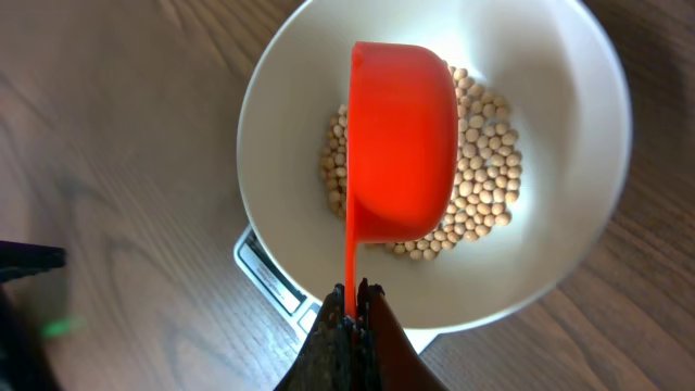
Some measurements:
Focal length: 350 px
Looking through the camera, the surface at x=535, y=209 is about 7.0 inches away.
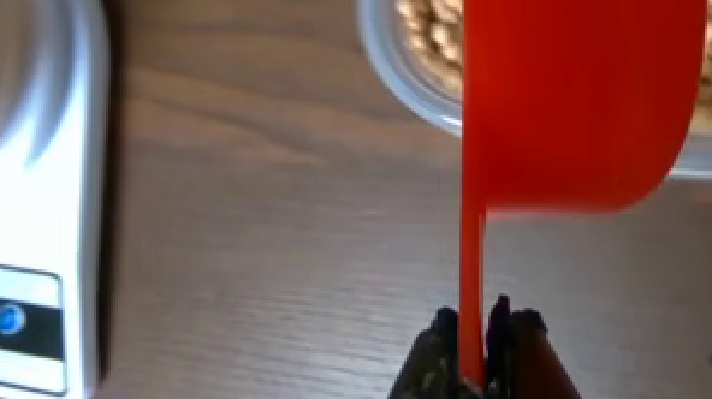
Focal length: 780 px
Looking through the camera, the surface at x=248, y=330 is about 13.5 inches away.
